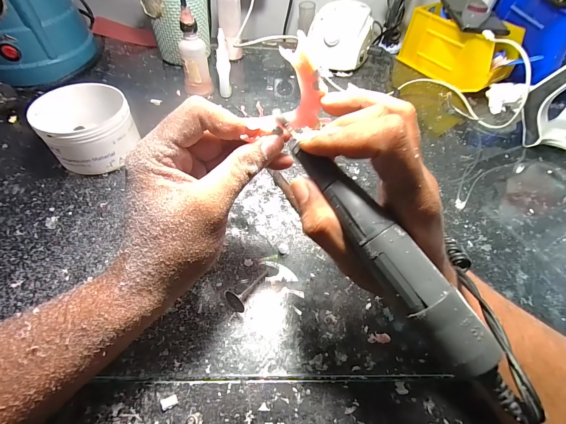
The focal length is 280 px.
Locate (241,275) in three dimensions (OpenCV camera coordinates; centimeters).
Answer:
(-3.8, 5.9, 25.9)

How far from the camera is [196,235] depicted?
0.532 feet

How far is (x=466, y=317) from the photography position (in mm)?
127

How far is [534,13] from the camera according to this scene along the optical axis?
480 millimetres

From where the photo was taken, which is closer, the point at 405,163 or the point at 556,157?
the point at 405,163

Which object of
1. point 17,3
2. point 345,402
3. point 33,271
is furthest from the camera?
point 17,3

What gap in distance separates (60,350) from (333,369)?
18.1 cm

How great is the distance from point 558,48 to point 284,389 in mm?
625

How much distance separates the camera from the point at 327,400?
8.17 inches

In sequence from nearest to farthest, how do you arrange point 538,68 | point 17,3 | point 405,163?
point 405,163
point 17,3
point 538,68

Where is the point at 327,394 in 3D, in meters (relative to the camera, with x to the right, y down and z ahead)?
(0.034, 0.136, 0.210)

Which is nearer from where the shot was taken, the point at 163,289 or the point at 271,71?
the point at 163,289

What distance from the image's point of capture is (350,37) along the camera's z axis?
0.477 m

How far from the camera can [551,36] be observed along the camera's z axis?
0.451 meters

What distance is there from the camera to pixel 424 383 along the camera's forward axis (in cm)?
21.7

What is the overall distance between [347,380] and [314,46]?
495mm

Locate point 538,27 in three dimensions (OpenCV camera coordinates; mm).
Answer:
(429, -309, 471)

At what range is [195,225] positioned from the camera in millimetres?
161

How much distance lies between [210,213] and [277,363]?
0.137 metres

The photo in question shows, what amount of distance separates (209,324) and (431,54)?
0.567 m

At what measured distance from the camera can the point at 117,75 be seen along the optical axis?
45.9 cm

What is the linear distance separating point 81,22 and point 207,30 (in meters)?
0.196

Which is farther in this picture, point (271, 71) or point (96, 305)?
point (271, 71)
